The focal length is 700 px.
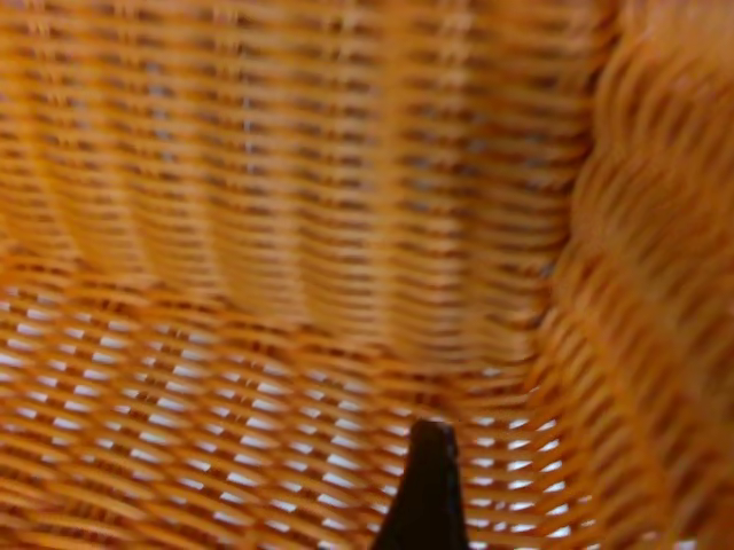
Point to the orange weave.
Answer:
[287,229]

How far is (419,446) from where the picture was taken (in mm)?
113

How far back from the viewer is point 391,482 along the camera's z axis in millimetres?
179
